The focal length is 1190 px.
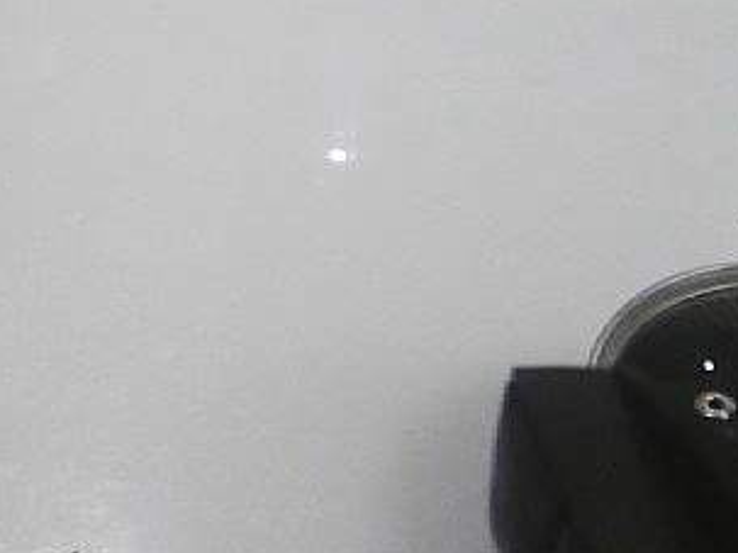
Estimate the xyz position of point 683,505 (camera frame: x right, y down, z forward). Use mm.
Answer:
(23, 17, 96)

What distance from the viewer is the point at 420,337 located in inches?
20.13

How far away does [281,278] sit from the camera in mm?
527

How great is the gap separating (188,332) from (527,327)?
0.14m

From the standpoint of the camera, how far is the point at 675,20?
739 mm

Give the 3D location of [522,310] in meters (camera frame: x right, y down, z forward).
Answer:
(0.065, 0.014, 0.531)

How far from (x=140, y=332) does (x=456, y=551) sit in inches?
6.03

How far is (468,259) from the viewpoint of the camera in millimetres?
553

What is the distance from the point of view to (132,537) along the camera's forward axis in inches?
16.56

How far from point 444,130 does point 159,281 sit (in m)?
0.19

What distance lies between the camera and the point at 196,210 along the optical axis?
0.55 meters

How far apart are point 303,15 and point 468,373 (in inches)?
11.31

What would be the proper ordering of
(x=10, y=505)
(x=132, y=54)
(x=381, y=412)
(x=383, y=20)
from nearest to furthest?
(x=10, y=505) < (x=381, y=412) < (x=132, y=54) < (x=383, y=20)

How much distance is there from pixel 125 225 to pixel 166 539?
0.17m

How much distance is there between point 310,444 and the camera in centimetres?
46.0

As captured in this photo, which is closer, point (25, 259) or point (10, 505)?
point (10, 505)

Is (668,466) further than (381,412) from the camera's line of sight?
No

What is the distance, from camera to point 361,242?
0.55 metres

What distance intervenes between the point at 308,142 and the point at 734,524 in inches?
20.60

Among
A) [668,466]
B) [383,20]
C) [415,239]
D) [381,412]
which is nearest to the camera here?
[668,466]

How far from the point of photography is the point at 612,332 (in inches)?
15.65

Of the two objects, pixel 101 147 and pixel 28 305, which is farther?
pixel 101 147

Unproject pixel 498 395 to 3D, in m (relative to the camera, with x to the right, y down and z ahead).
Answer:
(0.050, 0.046, 0.492)
